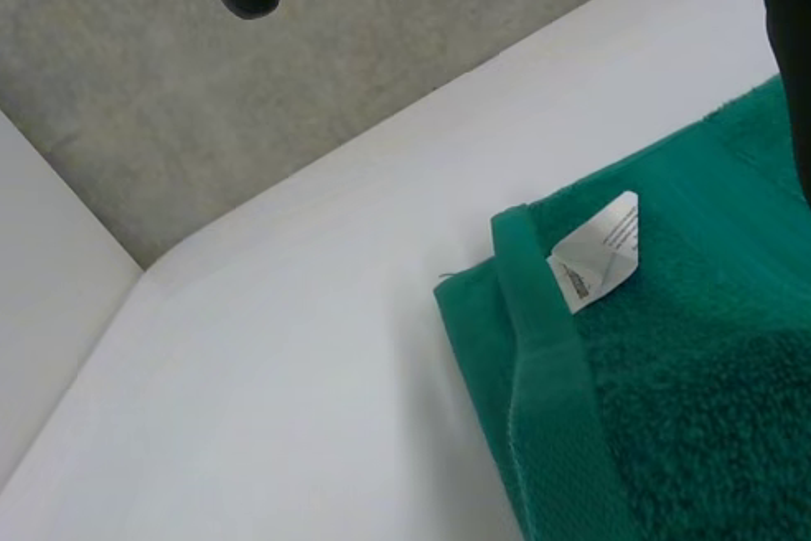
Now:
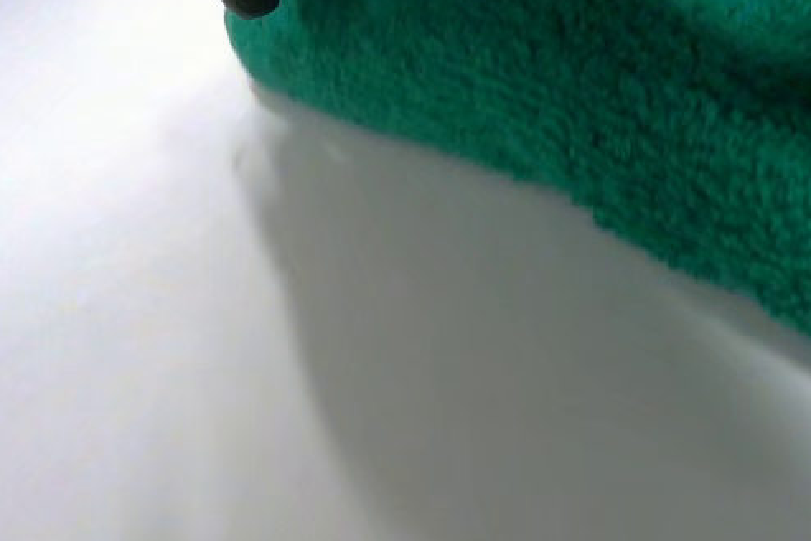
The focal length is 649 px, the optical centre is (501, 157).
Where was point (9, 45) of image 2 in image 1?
[468, 192]
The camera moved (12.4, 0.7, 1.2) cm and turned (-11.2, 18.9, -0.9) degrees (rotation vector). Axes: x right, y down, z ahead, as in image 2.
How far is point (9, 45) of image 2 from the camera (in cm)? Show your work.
Same point in image 1: (468, 192)
Lens distortion: small
Without the rotation = (468, 192) rotated by (11.2, -18.9, 0.9) degrees = (240, 59)
Parallax in x = 240 − 9 = 231 px
Pixels from centre = 240 − 501 = -261 px
Depth = (focal length × move right − pixels from centre × move ahead) / parallax = (649 × 12.4 − (-261) × 1.2) / 231 = (8047.6 − (-313.2)) / 231 = 8360.8 / 231 = 36.2 cm
